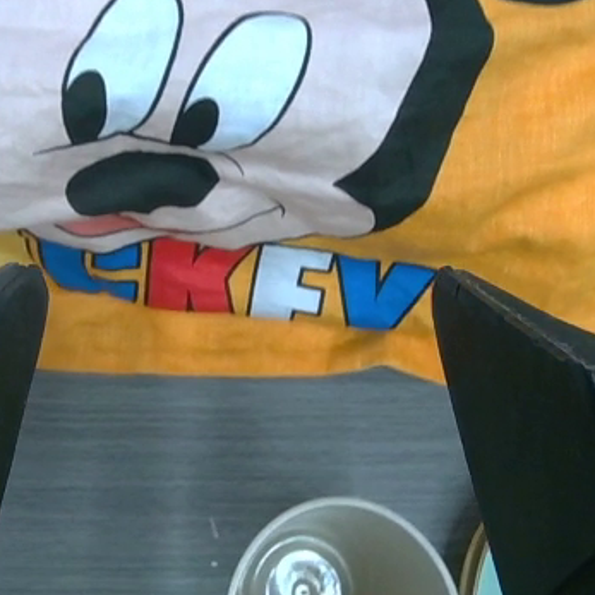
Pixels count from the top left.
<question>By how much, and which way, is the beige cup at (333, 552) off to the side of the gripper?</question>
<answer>3.7 cm right</answer>
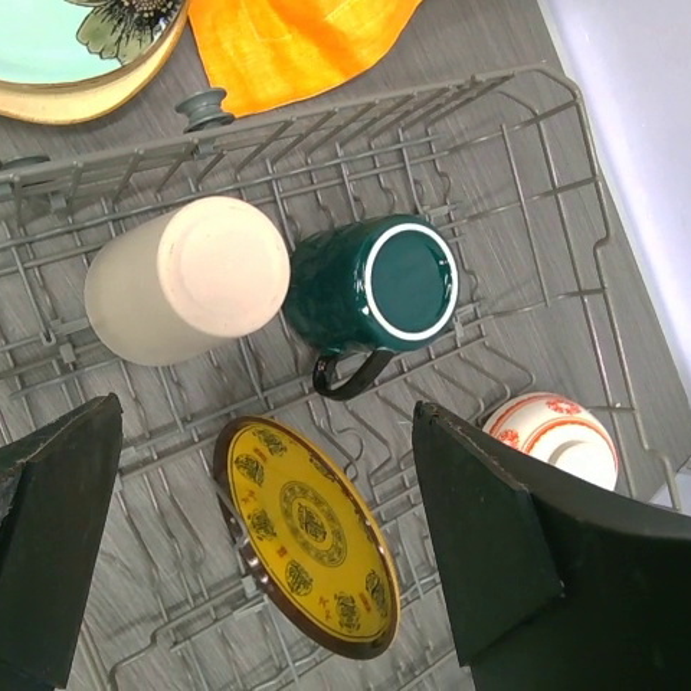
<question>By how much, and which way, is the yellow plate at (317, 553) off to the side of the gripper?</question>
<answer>2.7 cm right</answer>
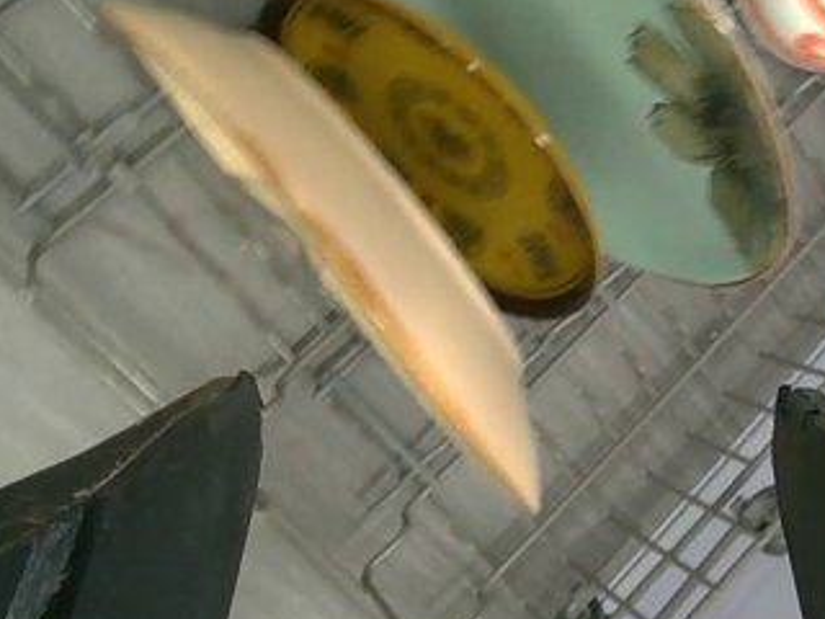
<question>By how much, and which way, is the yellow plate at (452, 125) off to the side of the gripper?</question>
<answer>2.6 cm left</answer>
